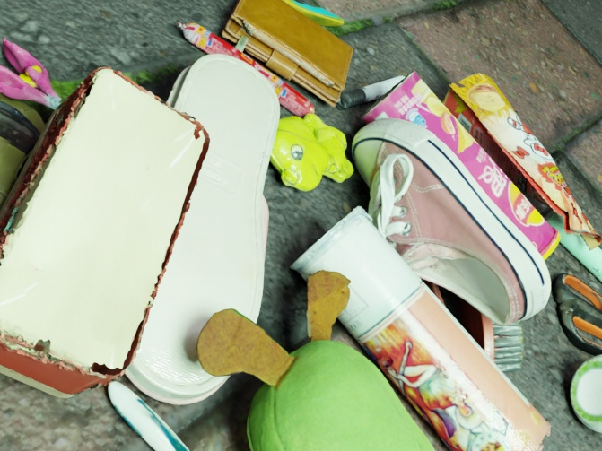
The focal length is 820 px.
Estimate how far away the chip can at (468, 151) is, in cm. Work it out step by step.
Edge pixels: (386, 93), (549, 256)
Real span parallel to the image plane ≈ 21.9 cm
Apparent span = √((549 − 386)² + (256 − 93)²) = 231 px
Distance from the camera = focal length × real span ÷ apparent span = 820 × 21.9 ÷ 231 = 77.7 cm
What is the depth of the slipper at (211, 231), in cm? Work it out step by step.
Edge pixels: (237, 59), (182, 406)
Real span parallel to the image plane ≈ 24.5 cm
Apparent span = √((237 − 182)² + (406 − 59)²) = 351 px
Distance from the camera = focal length × real span ÷ apparent span = 820 × 24.5 ÷ 351 = 57.2 cm
